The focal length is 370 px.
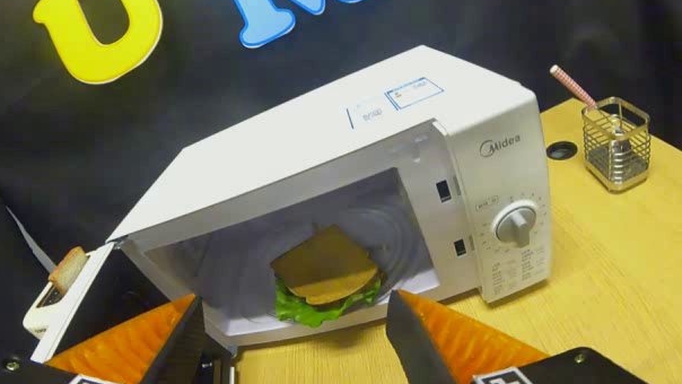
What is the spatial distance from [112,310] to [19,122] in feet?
2.611

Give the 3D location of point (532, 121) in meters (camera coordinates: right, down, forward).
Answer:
(0.142, -0.054, 0.241)

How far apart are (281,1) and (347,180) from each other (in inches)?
20.10

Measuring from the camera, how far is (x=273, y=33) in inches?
24.72

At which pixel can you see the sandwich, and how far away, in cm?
[328,276], 38.1 cm

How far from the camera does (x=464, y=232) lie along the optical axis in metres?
0.323

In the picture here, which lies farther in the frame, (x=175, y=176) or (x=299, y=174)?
(x=175, y=176)

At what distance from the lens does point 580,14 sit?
22.15 inches

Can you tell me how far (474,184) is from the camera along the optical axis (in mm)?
268

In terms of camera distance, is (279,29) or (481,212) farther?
(279,29)

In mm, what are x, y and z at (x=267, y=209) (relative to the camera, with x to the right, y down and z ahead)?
(-60, 17, 297)

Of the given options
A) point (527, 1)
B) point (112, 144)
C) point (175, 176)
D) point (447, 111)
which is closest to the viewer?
point (447, 111)

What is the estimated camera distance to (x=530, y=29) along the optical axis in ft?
2.004

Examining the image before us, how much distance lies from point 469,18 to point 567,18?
23.5cm

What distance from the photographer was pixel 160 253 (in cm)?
35.1

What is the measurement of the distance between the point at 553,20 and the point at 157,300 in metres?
0.860

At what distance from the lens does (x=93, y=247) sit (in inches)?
33.29

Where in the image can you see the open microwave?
(352, 185)

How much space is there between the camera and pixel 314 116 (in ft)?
1.315
